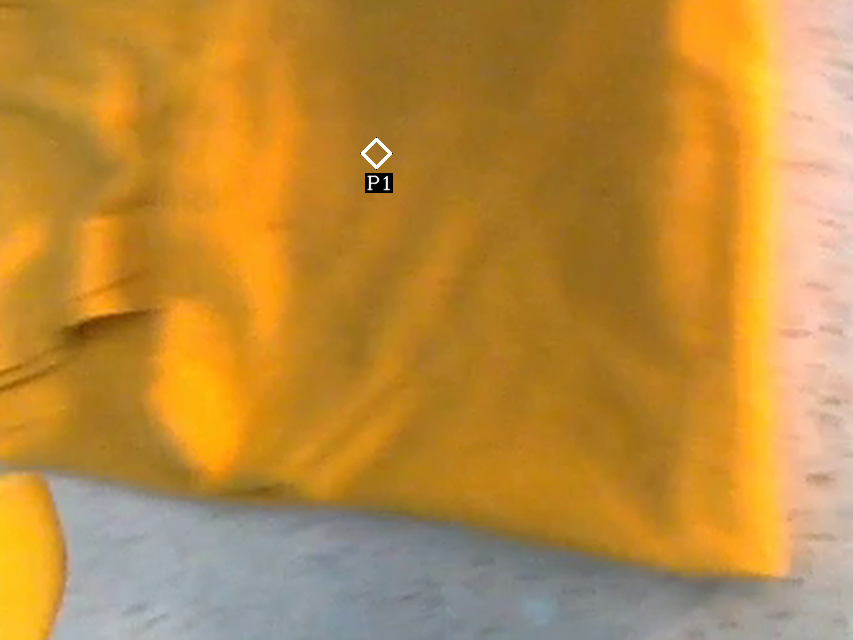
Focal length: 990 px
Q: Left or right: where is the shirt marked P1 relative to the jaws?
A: left
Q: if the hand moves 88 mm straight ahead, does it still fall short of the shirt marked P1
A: yes
